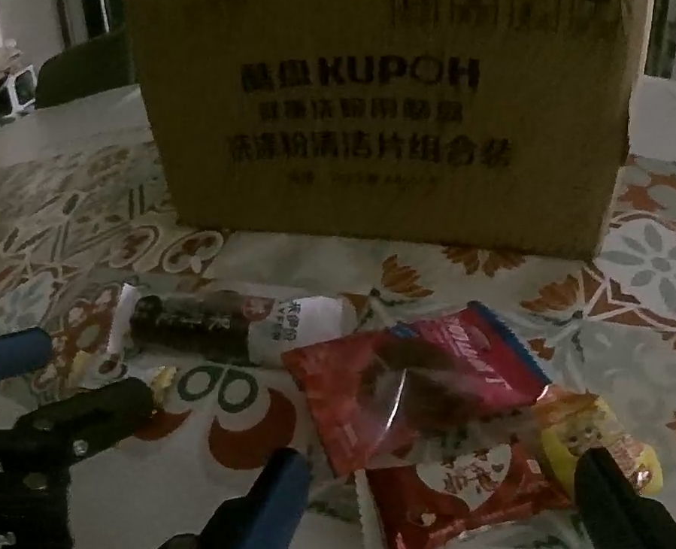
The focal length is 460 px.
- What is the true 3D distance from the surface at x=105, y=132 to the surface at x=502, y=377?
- Around 552mm, point to point.
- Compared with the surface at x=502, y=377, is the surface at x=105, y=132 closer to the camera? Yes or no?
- no
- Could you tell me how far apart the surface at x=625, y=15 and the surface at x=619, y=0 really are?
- Best guess: 6mm.
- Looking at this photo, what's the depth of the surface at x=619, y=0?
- That's 118mm.
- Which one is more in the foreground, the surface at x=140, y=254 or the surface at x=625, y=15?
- Closer: the surface at x=625, y=15
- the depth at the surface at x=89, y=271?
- 260mm.
